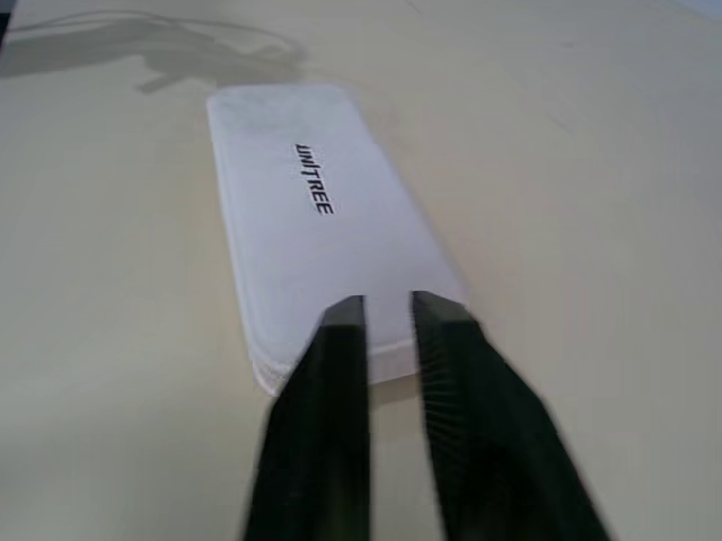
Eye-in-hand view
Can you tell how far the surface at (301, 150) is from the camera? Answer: approx. 0.193m
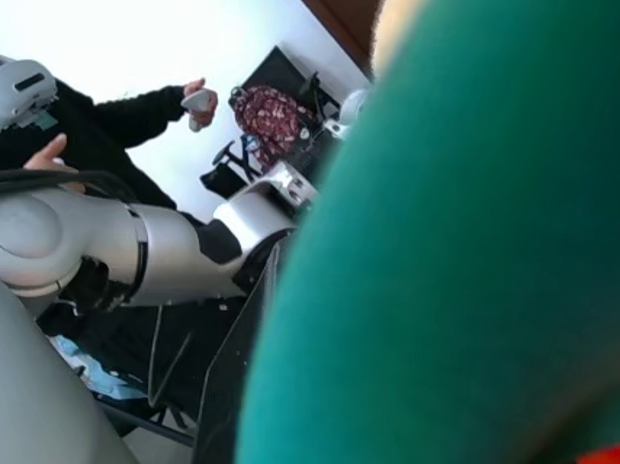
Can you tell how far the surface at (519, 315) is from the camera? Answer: approx. 0.054m
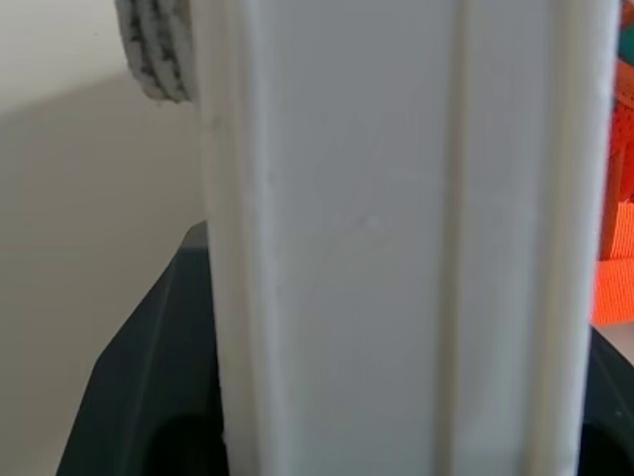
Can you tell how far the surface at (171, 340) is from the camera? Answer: approx. 0.067m
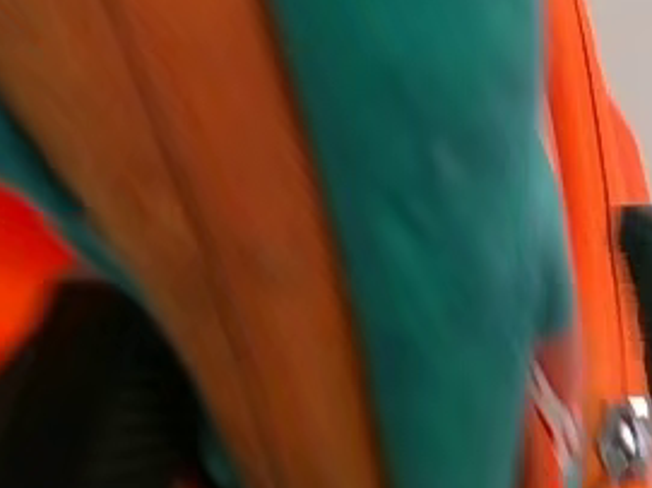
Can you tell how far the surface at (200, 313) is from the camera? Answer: approx. 0.070m
